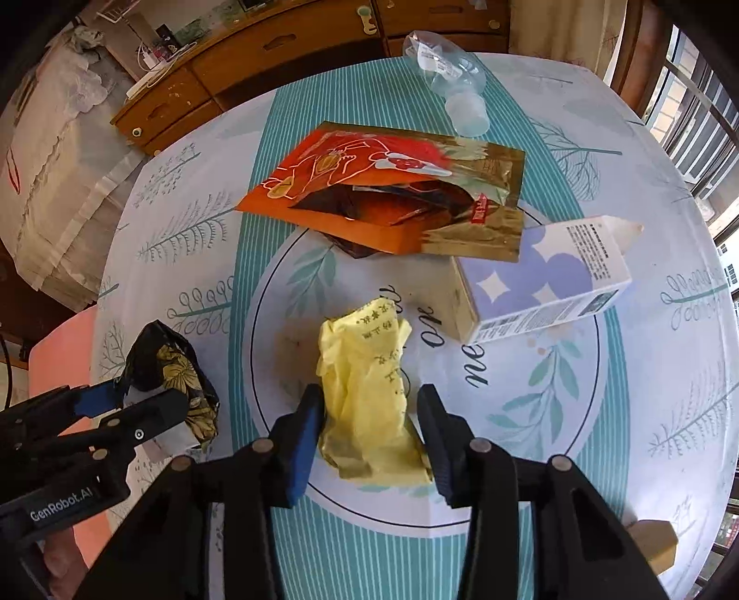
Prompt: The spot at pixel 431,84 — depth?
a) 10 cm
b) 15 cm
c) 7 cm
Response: b

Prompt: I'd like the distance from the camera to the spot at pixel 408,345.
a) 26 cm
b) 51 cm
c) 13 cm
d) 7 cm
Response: c

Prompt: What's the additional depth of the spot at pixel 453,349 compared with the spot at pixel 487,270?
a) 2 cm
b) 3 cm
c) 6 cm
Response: b

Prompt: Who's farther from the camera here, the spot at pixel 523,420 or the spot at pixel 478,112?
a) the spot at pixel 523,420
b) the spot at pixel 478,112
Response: b

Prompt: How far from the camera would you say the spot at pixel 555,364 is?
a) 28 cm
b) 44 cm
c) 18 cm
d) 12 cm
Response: d

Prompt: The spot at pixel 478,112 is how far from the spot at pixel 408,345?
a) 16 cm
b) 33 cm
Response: a

